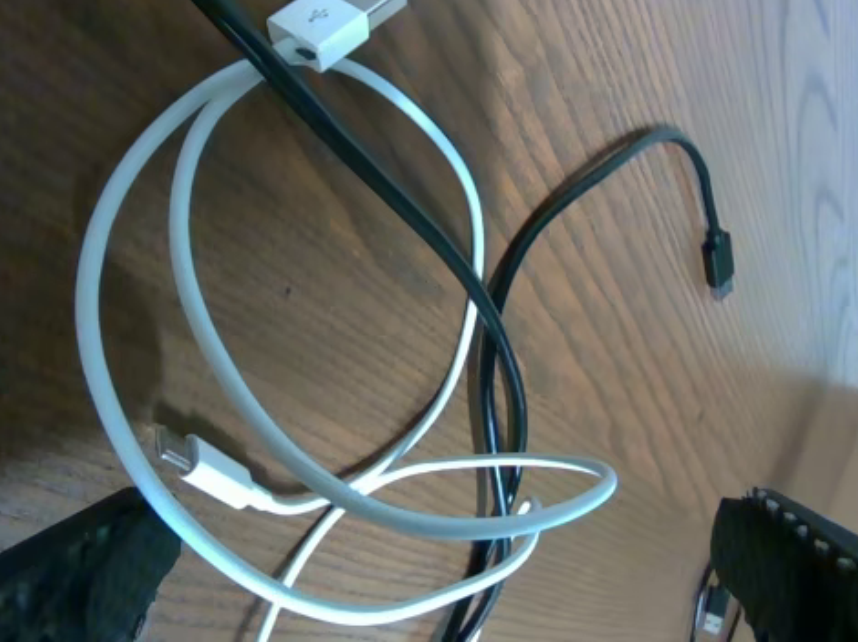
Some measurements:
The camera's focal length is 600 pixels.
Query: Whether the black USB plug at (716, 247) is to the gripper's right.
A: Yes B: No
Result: A: Yes
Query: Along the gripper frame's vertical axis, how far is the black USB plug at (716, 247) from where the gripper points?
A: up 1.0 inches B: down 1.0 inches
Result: B: down 1.0 inches
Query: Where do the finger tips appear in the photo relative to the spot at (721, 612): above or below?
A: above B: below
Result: A: above
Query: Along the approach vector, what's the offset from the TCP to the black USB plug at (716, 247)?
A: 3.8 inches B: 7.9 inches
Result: B: 7.9 inches
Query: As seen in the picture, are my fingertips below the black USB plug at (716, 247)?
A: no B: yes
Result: B: yes
